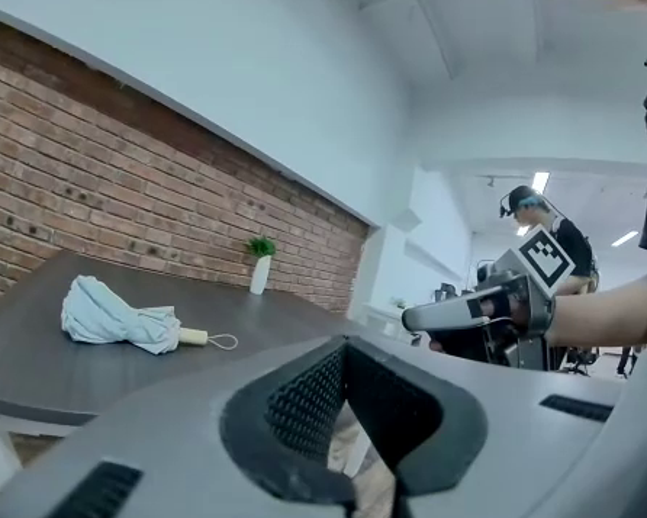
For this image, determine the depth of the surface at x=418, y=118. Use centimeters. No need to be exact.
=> 186 cm
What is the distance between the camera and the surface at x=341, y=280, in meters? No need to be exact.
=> 1.84 m
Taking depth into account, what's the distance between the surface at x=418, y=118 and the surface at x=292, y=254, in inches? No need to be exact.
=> 75 in
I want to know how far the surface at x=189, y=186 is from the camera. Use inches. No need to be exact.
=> 35 in
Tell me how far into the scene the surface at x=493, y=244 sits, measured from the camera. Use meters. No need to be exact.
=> 4.26 m
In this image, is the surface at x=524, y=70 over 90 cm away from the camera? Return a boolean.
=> True
